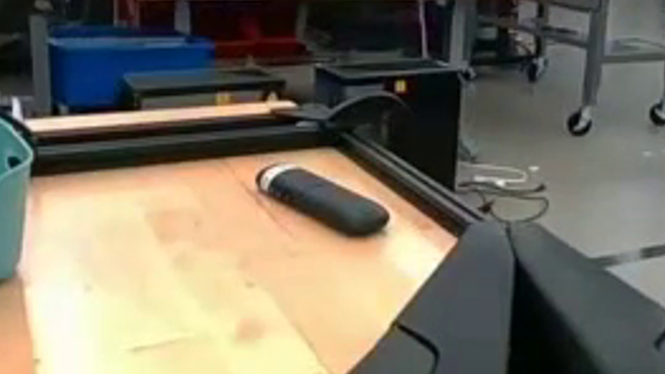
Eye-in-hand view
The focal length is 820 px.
Along the camera's viewing axis, the spot at (570, 198) is 3.1m out.
Taking depth into account, the spot at (618, 238) and the spot at (522, 44) are 2.6m apart.
The scene depth at the spot at (577, 150) is 3.6m.
The depth offset of the spot at (241, 29) relative to the spot at (618, 238) is 0.8m.
A straight line from the spot at (570, 198) to the spot at (577, 150) would be 0.6m long.
The spot at (590, 185) has a depth from the camera of 3.2m.
